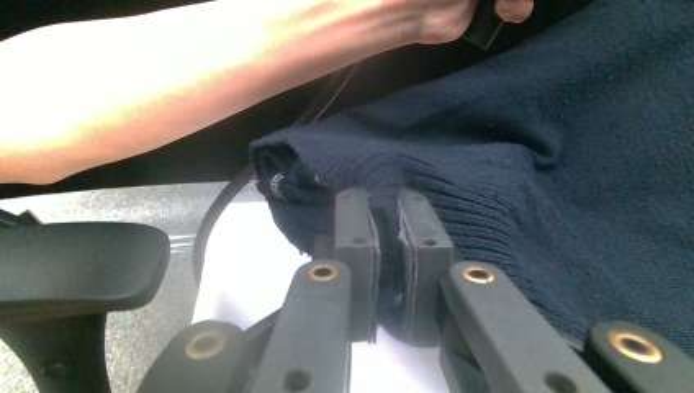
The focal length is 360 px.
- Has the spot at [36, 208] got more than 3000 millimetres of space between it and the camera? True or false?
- False
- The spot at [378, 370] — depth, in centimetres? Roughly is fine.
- Approx. 27 centimetres
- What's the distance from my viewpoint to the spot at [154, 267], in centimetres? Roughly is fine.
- Approx. 31 centimetres
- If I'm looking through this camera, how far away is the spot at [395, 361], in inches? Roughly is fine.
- Approx. 11 inches
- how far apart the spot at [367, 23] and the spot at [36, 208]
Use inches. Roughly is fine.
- Approx. 67 inches
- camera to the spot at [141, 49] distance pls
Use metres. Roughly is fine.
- Approx. 0.20 metres
